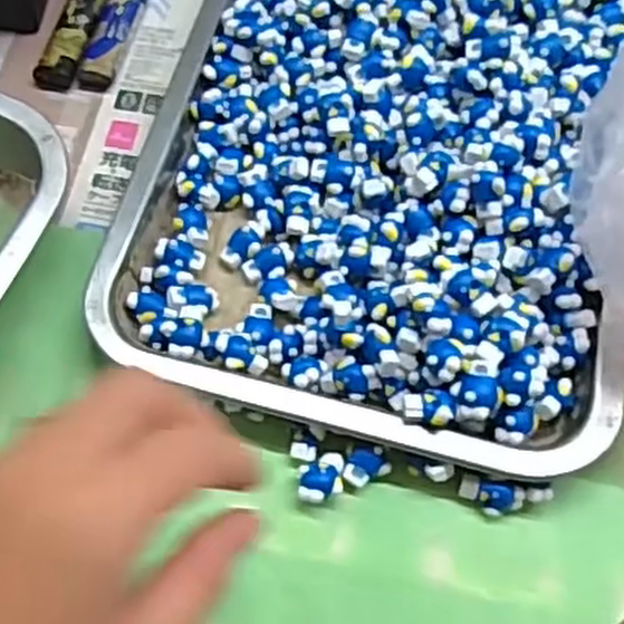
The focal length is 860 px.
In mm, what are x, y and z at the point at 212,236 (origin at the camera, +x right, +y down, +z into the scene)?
(-46, -34, 391)

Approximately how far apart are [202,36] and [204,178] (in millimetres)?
79

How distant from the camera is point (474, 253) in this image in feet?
1.20

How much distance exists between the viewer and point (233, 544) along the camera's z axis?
0.816 ft

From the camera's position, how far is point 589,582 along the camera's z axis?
33.2 cm

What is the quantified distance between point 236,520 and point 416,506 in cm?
10.8

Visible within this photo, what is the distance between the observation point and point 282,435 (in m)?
0.35

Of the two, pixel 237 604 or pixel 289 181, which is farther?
pixel 289 181

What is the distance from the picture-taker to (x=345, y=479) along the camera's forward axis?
0.34 metres

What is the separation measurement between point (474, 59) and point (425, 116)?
3.6 centimetres

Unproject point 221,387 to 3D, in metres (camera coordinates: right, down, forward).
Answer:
(-0.036, 0.030, 0.342)

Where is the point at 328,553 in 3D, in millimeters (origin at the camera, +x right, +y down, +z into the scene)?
(5, 90, 326)

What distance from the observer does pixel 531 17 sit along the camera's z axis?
1.398ft

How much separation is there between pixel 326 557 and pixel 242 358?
0.268 feet

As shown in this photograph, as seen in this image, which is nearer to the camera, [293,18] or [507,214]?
[507,214]

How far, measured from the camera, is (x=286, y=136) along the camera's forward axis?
402 mm

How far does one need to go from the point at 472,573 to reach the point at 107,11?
0.32 m

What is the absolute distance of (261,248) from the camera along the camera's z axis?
37.5 cm

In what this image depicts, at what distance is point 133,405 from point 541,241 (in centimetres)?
20.7

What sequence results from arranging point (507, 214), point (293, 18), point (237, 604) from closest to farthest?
point (237, 604)
point (507, 214)
point (293, 18)

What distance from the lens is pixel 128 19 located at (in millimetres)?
437

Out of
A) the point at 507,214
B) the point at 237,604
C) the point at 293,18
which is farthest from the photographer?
the point at 293,18
